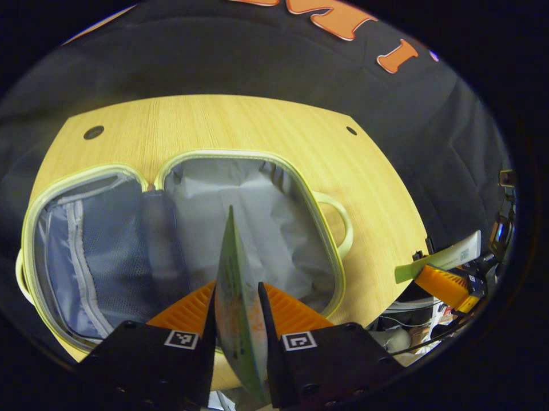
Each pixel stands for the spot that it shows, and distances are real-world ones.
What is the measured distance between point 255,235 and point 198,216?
9.8cm

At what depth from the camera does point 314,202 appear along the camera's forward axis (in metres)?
0.28

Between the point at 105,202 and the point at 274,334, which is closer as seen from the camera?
the point at 274,334

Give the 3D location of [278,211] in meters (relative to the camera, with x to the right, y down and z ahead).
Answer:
(0.008, 0.012, 0.329)

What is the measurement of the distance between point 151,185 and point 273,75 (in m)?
0.51

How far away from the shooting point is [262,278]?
0.26 meters

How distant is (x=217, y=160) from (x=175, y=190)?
0.279 feet

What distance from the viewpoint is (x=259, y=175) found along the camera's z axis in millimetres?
327

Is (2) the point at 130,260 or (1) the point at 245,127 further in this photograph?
(1) the point at 245,127

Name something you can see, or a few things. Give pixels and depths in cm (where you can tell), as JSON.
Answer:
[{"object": "suitcase", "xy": [185, 228], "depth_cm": 24.1}, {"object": "green tube", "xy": [233, 273]}]

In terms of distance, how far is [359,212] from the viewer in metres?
0.44

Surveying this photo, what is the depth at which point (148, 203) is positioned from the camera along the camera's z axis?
0.18m

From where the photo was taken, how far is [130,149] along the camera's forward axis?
0.27 meters

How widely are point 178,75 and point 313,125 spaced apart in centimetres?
45.7

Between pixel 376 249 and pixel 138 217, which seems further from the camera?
pixel 376 249

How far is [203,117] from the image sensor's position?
39.2 centimetres

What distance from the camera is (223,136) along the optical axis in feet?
1.25

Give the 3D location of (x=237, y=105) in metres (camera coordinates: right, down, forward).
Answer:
(-0.097, -0.344, 0.467)
